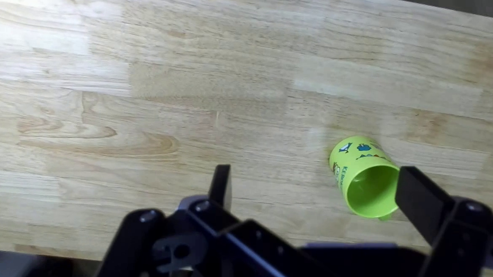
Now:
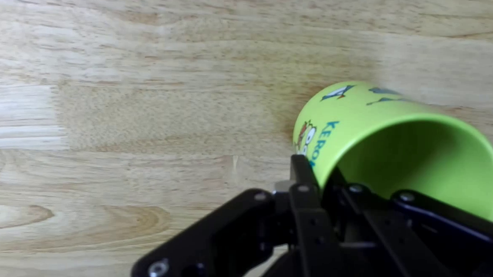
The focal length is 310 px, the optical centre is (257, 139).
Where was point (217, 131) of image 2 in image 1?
[209, 96]
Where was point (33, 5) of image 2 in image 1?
[128, 24]
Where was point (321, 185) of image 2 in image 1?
on the gripper
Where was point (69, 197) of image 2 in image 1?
[126, 124]
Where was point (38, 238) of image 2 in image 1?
[105, 147]
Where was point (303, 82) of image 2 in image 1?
[255, 74]
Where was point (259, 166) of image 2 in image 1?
[230, 118]
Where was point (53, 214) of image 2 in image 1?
[116, 133]
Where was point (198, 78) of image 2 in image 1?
[201, 66]
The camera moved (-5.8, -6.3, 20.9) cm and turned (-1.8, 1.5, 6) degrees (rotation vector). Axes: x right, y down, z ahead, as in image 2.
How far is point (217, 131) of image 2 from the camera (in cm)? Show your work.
In image 1: (209, 96)
Lens distortion: small
Without the rotation = (209, 96) rotated by (1.8, -1.5, -6) degrees = (196, 92)
Parallax in y = 92 - 131 = -39 px
Pixels from centre = 92 - 139 = -47 px
Depth = (focal length * move down - pixels from centre * move ahead) / parallax = (310 * (-6.3) - (-47) * 20.9) / (-39) = (-1953 - (-982.3)) / (-39) = -970.7 / (-39) = 24.9 cm
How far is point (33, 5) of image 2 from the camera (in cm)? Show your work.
In image 1: (128, 24)
Lens distortion: small
Without the rotation = (128, 24) rotated by (1.8, -1.5, -6) degrees = (105, 26)
Parallax in x = 105 - 33 = 72 px
Pixels from centre = 105 - 257 = -152 px
Depth = (focal length * move right - pixels from centre * move ahead) / parallax = (310 * (-5.8) - (-152) * 20.9) / 72 = (-1798 - (-3176.8)) / 72 = 1378.8 / 72 = 19.1 cm
